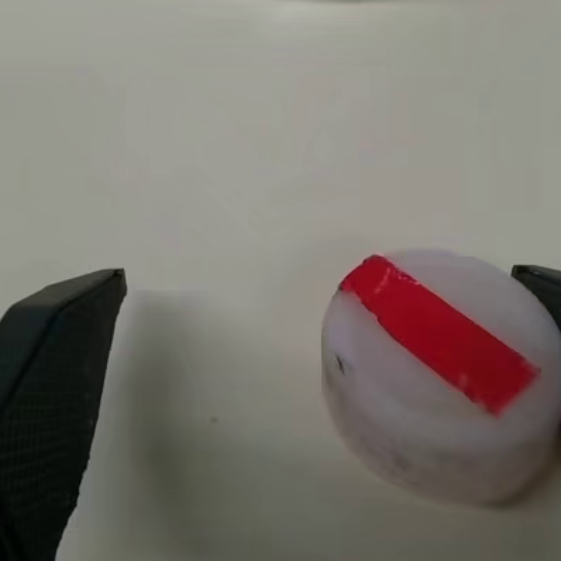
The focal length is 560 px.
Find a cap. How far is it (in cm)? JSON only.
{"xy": [443, 374], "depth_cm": 7.8}
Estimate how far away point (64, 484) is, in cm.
7.2
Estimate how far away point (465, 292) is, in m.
0.081
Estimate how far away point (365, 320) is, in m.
0.085
